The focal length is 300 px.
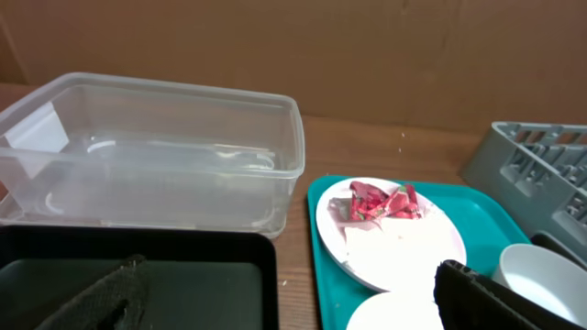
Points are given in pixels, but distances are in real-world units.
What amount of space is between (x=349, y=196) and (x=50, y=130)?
0.393 metres

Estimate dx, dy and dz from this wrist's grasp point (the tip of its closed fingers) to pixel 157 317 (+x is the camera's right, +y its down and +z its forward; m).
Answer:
(-0.122, 0.102, 0.169)

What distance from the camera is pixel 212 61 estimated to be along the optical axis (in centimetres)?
55.0

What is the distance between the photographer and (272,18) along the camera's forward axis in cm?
51.0

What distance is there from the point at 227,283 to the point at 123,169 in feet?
0.498

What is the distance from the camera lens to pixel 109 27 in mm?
506

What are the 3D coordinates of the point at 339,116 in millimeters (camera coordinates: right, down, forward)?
(97, -104, 635)

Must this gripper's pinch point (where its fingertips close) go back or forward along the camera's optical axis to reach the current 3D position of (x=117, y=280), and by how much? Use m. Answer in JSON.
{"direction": "back", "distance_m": 0.017}

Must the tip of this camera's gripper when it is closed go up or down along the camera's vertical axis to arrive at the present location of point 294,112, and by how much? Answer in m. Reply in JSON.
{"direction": "up", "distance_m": 0.105}

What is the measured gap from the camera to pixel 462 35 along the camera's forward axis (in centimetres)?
54.5

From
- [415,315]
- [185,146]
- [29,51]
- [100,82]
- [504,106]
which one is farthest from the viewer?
[504,106]

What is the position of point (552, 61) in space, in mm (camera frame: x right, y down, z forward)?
(514, -207, 587)

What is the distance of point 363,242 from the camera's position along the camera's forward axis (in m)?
0.360

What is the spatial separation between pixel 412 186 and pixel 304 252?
183 millimetres

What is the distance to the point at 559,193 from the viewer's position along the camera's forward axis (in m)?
0.386

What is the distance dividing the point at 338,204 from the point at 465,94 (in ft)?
1.417

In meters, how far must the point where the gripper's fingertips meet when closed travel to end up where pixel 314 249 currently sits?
0.252

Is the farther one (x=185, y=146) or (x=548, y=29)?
(x=548, y=29)

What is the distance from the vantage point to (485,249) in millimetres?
396

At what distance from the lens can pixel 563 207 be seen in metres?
0.380

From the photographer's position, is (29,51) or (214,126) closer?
(214,126)

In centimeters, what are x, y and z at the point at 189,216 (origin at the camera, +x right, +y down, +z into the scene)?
(-12.1, 5.9, 34.2)

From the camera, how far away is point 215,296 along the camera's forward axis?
0.289 meters

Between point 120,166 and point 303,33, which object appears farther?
point 303,33

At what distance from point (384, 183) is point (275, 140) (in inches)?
7.04

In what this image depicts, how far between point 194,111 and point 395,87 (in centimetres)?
39.5

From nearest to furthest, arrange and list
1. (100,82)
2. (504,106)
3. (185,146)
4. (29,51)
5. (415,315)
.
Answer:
(415,315), (100,82), (185,146), (29,51), (504,106)
